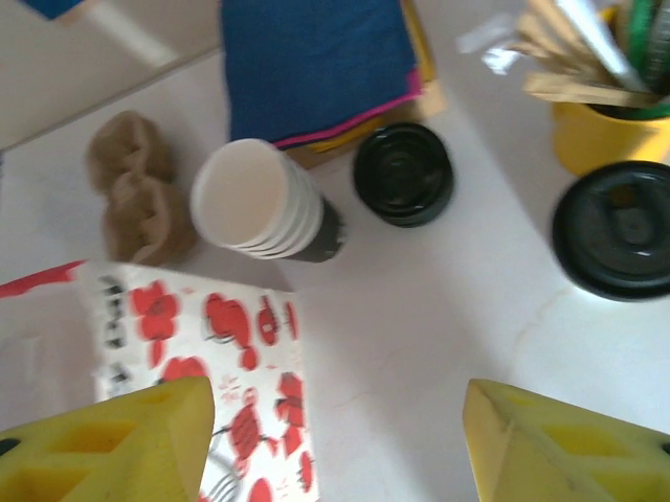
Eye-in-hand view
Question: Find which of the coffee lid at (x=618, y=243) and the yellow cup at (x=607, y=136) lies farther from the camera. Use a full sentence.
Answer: Of the coffee lid at (x=618, y=243) and the yellow cup at (x=607, y=136), the more remote from the camera is the yellow cup.

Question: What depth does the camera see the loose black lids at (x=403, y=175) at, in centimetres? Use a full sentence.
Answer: Along the camera's viewing axis, the loose black lids at (x=403, y=175) is 38.6cm out.

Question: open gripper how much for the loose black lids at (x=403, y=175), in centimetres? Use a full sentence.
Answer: The breadth of the loose black lids at (x=403, y=175) is about 9.7cm.

